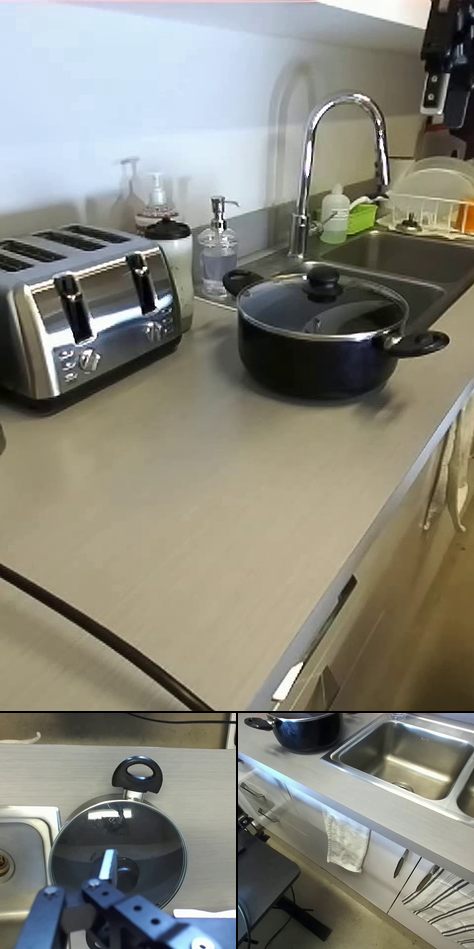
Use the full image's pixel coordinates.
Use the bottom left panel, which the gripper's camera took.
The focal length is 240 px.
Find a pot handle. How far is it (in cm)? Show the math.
Position in the image: (122, 780)
Edge pixels: (115, 769), (162, 777)
Size in the image = sqrt((162 - 115)**2 + (777 - 769)**2) = 48 px
Actual size ~ 7.8 cm
Distance from the camera = focal length * actual size / size in the image = 240 * 7.8 / 48 = 39.0 cm
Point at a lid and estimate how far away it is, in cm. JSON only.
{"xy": [123, 841], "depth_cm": 44.1}
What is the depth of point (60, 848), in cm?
43.0
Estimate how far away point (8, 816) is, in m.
0.490
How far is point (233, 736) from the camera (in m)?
1.161
